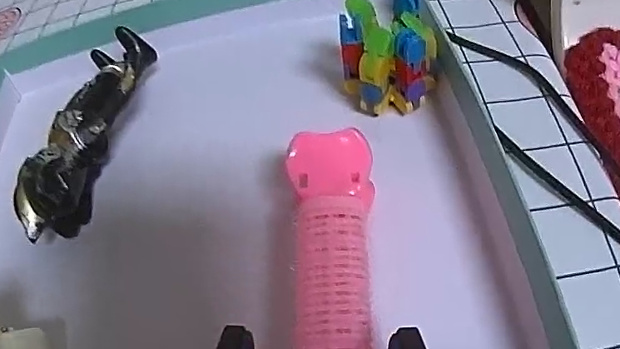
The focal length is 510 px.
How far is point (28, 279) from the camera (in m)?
0.184
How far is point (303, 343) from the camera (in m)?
0.133
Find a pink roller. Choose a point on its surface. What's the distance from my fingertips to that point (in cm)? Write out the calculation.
Where the fingertips would meet: at (320, 348), depth ≈ 12.9 cm
Pink roller: at (334, 311), depth ≈ 13.6 cm
Ahead = object depth − fingertip depth = 13.6 − 12.9 = 0.7 cm
Right of the fingertips ≈ 0.4 cm
Down from the fingertips ≈ -0.8 cm
Straight-line distance = √(ahead² + right² + down²) = √(0.7² + 0.4² + (-0.8)²) = 1.1 cm
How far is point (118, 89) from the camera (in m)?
0.197
